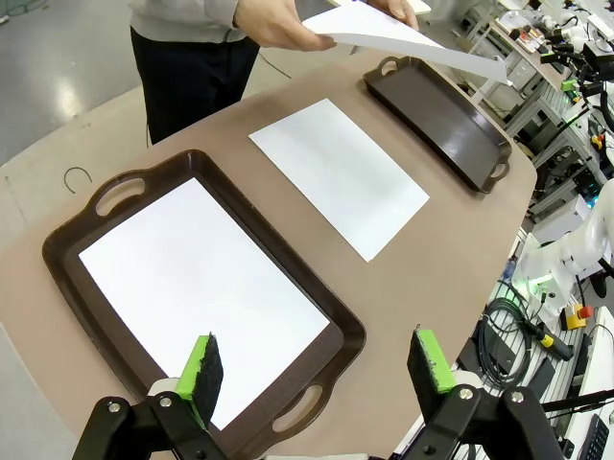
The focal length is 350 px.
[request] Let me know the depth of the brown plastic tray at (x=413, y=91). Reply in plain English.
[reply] 80.9 centimetres or so.
